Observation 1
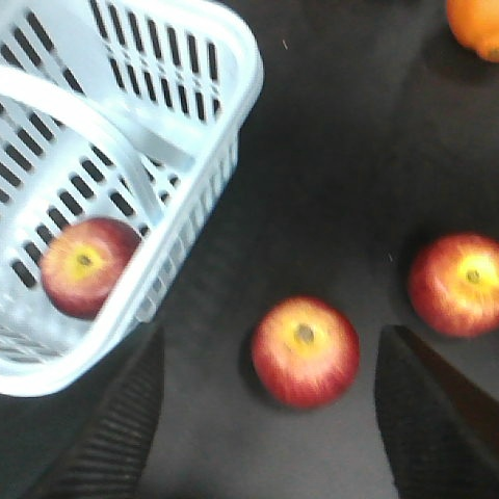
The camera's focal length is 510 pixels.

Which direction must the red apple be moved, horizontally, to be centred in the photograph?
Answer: Left.
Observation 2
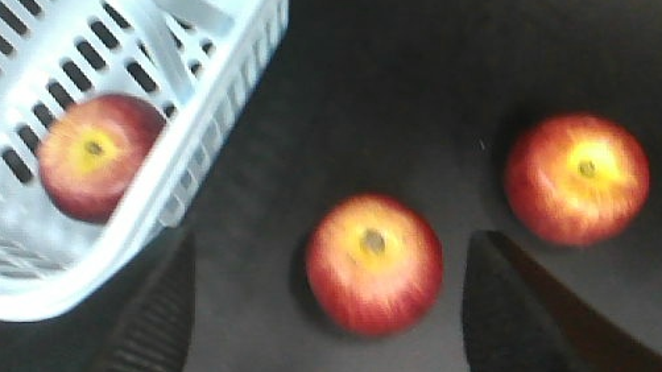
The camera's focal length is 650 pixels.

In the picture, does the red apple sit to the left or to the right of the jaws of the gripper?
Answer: Right.
